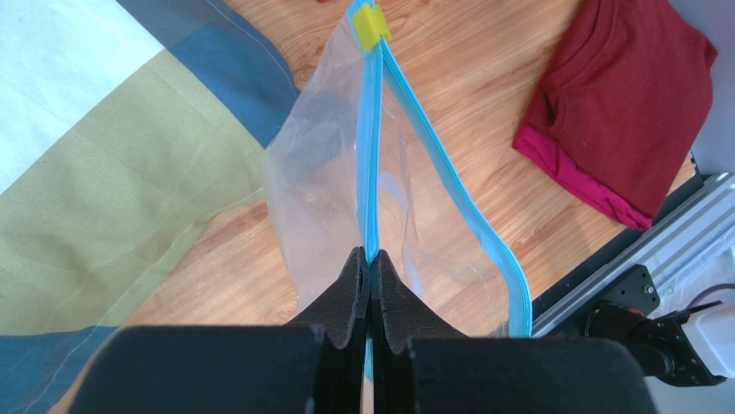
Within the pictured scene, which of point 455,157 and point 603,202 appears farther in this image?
point 603,202

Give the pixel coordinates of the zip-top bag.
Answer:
[327, 172]

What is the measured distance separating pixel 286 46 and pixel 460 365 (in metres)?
0.383

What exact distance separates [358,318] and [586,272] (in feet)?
1.632

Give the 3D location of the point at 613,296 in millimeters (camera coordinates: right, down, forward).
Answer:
(316, 112, 485)

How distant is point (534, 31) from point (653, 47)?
0.144 m

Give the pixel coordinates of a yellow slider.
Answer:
[369, 26]

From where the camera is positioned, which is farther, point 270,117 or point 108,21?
point 270,117

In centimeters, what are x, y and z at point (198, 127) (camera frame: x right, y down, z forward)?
(-11.5, -5.5, 24.5)

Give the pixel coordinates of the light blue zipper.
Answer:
[372, 156]

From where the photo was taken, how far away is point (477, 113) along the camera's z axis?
1.382 feet

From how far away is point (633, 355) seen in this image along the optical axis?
0.391 meters

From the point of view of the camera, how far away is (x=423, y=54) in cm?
39.9

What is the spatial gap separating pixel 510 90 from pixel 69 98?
40.5cm

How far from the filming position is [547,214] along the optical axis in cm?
45.8

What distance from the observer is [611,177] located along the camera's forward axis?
1.439ft

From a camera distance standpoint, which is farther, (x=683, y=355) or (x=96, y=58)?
(x=683, y=355)

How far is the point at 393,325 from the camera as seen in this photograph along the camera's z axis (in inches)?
2.96

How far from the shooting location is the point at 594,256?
48.5cm

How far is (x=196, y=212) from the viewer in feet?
0.932
